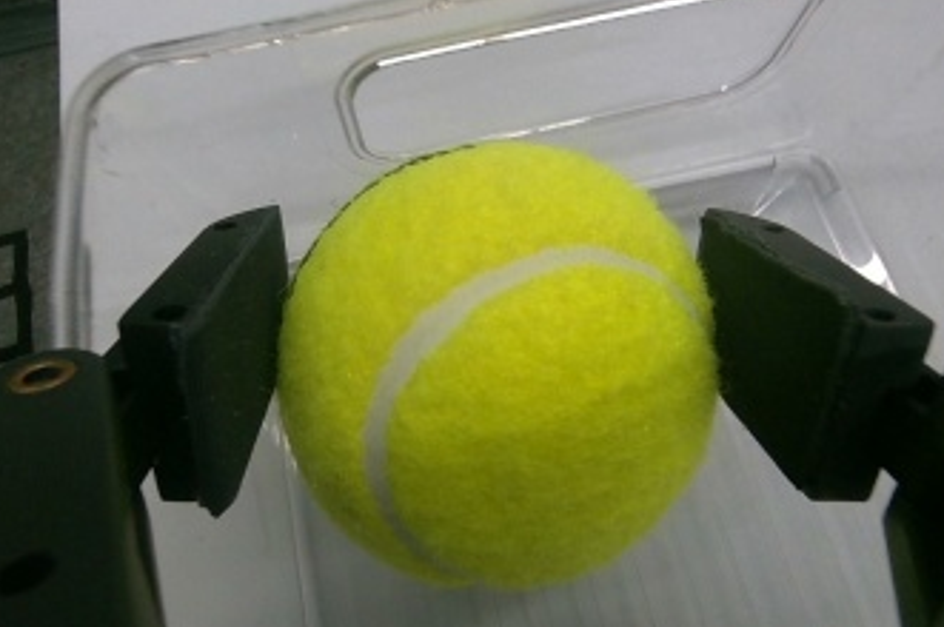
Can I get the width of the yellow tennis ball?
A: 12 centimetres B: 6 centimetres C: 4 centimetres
B

